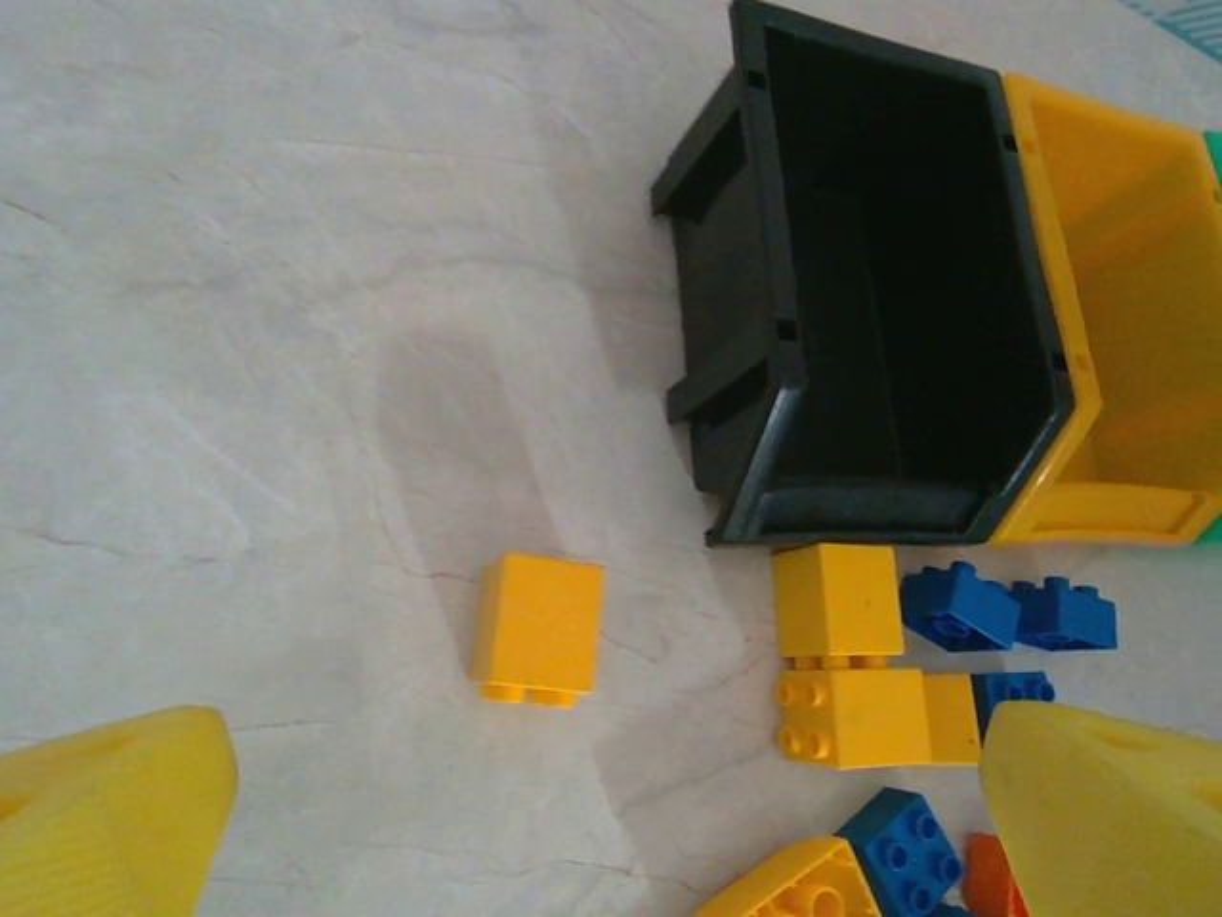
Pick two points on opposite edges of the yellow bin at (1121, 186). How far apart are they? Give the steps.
Actual span: about 17.9 cm
Opposite edges: (1107, 540), (1117, 110)
Apparent span = sqrt((1117 - 1107)^2 + (540 - 110)^2) = 430 px
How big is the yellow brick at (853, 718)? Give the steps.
Actual span: about 4.9 cm
Opposite edges: (784, 721), (927, 716)
Apparent span = sqrt((927 - 784)^2 + (721 - 716)^2) = 143 px
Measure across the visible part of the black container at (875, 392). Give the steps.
Actual span: about 12.9 cm
Opposite edges: (680, 283), (1038, 259)
Apparent span = sqrt((1038 - 680)^2 + (283 - 259)^2) = 359 px
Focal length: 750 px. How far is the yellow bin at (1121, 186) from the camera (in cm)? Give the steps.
Depth = focal length * actual span / apparent span = 750 * 17.9 / 430 = 31.2 cm
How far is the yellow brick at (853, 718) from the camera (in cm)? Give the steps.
Depth = focal length * actual span / apparent span = 750 * 4.9 / 143 = 25.7 cm
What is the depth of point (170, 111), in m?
0.254
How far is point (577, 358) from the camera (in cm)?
28.4
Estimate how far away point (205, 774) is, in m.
0.087
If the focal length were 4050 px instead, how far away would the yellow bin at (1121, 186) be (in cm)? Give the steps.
Depth = focal length * actual span / apparent span = 4050 * 17.9 / 430 = 168.6 cm
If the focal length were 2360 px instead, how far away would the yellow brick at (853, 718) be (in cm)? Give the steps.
Depth = focal length * actual span / apparent span = 2360 * 4.9 / 143 = 80.9 cm
